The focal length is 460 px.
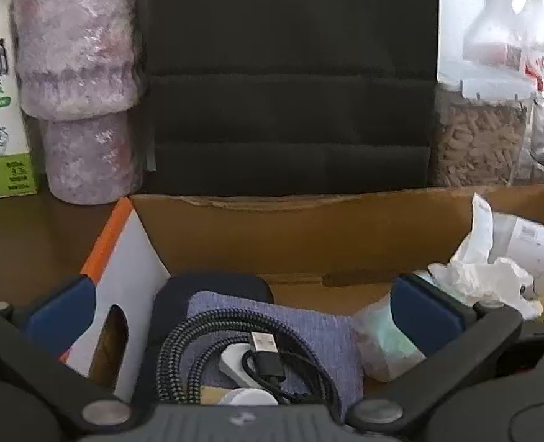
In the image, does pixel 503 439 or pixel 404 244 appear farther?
pixel 404 244

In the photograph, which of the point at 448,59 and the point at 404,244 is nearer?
the point at 404,244

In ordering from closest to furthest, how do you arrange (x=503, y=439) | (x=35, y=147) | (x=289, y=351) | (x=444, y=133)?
(x=503, y=439)
(x=289, y=351)
(x=444, y=133)
(x=35, y=147)

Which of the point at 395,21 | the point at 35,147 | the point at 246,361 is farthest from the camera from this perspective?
the point at 35,147

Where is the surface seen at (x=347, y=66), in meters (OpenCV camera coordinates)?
(0.066, -0.131, 0.379)

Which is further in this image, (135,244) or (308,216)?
(308,216)

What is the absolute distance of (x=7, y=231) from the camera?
393 mm

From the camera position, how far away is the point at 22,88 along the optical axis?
393 millimetres

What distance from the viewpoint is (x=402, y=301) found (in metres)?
0.131

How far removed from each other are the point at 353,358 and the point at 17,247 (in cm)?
30.1

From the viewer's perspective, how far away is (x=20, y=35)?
1.176 feet

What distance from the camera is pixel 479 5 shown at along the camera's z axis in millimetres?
453

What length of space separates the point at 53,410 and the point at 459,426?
0.193 feet

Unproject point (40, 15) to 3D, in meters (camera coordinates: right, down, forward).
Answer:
(-0.203, -0.176, 0.339)

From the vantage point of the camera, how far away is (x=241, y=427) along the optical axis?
0.194 feet

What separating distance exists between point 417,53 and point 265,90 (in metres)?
0.138

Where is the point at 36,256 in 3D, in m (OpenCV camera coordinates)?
(-0.200, 0.035, 0.360)

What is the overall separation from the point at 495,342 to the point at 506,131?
1.294 ft

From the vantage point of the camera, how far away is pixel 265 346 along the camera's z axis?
0.214 meters

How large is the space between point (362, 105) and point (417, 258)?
5.73 inches

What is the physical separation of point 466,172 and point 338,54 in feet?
0.575

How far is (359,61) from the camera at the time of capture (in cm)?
37.6

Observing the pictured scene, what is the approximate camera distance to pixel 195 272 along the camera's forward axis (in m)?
0.305
